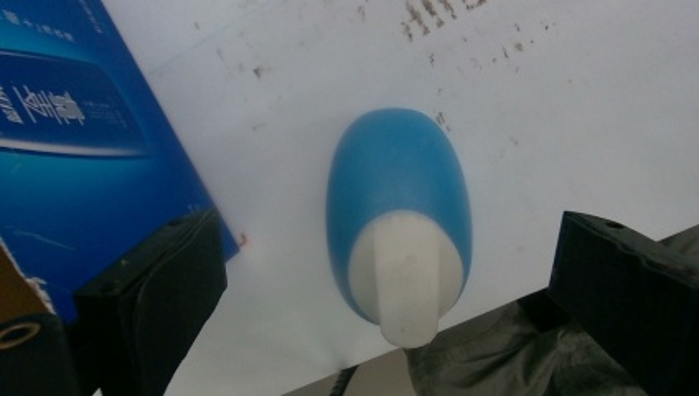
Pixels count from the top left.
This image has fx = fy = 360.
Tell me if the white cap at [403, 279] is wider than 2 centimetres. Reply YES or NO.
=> YES
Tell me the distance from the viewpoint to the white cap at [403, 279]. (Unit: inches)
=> Seen from the camera, the white cap at [403, 279] lies at a depth of 3.7 inches.
